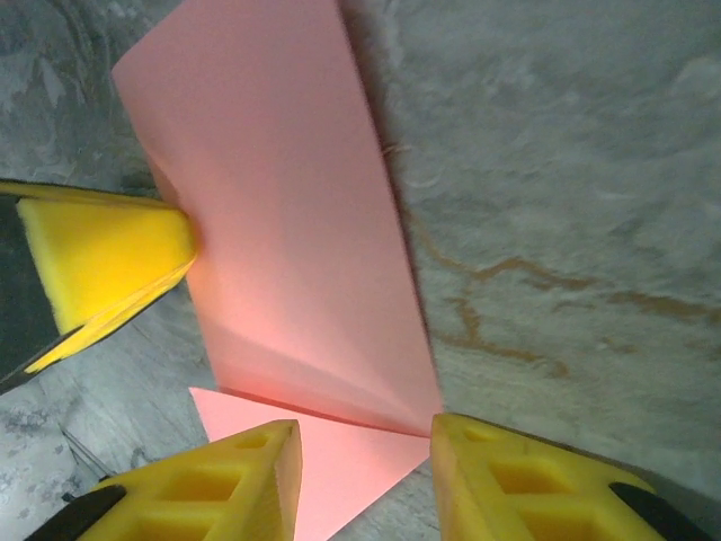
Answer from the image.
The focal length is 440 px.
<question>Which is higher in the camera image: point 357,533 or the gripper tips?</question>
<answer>the gripper tips</answer>
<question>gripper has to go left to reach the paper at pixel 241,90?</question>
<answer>yes</answer>
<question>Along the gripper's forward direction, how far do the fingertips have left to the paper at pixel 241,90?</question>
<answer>about 38 millimeters</answer>
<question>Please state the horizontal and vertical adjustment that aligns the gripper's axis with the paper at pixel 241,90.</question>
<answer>28 millimeters left, 66 millimeters up</answer>
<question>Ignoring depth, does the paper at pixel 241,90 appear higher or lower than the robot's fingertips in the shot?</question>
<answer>higher</answer>
